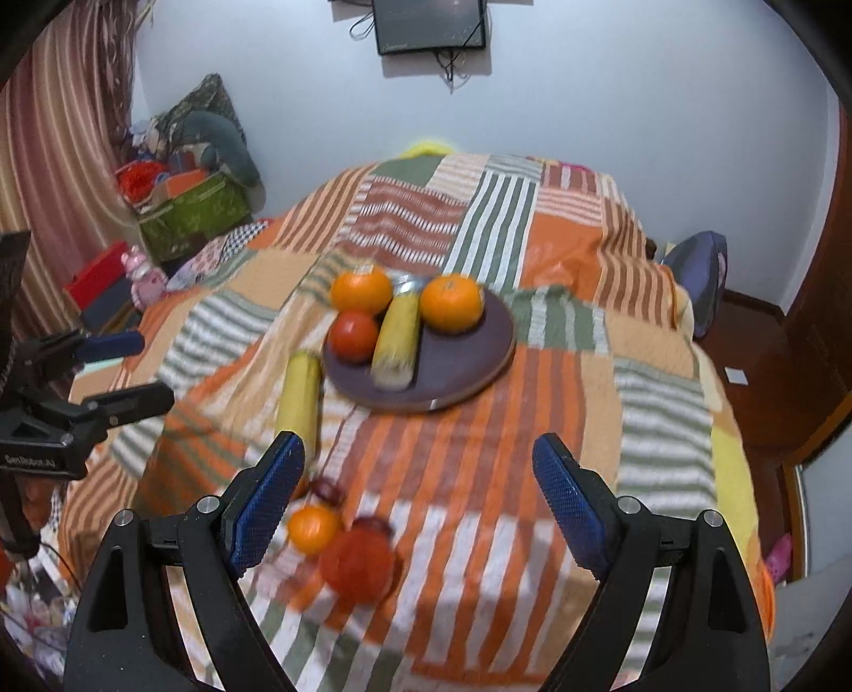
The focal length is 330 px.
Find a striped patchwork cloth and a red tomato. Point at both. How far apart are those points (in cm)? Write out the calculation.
Striped patchwork cloth: pixel (489, 599), depth: about 14.7 cm
Red tomato: pixel (353, 335), depth: about 29.6 cm
Gap across the image: about 18.7 cm
Depth gap = 29.6 - 14.7 = 14.9 cm
Total distance = sqrt(gap across the image^2 + depth gap^2) = sqrt(18.7^2 + 14.9^2) = 23.9 cm
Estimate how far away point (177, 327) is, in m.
0.36
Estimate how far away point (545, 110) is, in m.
0.90
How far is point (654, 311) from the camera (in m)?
0.37
